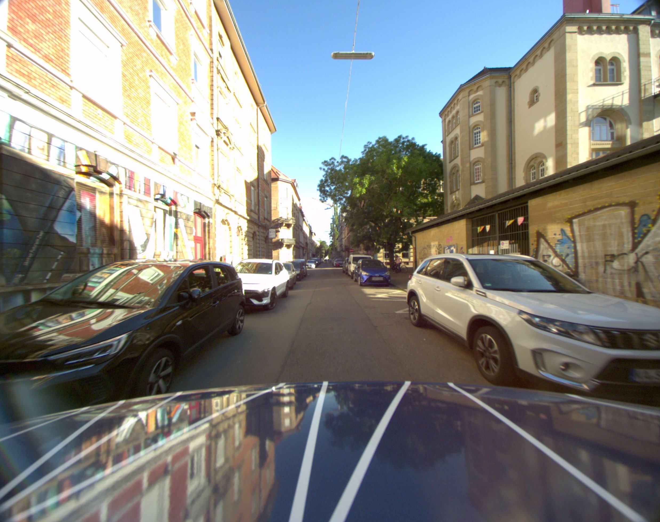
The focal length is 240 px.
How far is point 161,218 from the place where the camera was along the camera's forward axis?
9.08 metres

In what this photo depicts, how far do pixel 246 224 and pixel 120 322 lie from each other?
1592 centimetres

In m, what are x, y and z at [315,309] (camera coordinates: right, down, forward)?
(-0.50, 1.61, 8.15)

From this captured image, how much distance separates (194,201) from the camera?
35.5 ft

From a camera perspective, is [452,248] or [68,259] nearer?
[68,259]

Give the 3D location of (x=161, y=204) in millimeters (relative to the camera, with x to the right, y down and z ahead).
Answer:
(-6310, -2116, 8979)

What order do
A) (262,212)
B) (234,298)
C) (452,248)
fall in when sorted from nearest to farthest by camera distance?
(234,298)
(452,248)
(262,212)

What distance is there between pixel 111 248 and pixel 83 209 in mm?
1163

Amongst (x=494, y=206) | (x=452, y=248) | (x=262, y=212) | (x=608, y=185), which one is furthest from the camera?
(x=262, y=212)

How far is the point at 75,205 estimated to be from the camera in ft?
19.3

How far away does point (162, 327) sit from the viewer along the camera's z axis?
110 inches

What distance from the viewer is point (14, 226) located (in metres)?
4.49

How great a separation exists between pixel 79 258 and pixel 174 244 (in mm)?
3732

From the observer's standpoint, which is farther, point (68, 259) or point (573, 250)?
point (573, 250)

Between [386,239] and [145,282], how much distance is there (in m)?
20.0

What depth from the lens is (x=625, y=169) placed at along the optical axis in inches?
201

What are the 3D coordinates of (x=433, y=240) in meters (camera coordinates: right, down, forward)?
(6.25, -1.26, 14.84)

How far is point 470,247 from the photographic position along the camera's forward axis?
37.1 feet

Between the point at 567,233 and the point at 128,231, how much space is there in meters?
12.4

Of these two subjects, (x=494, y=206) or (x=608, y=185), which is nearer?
(x=608, y=185)

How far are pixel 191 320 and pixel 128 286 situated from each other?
0.91 meters

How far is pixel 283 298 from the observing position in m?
10.1

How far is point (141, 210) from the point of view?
303 inches
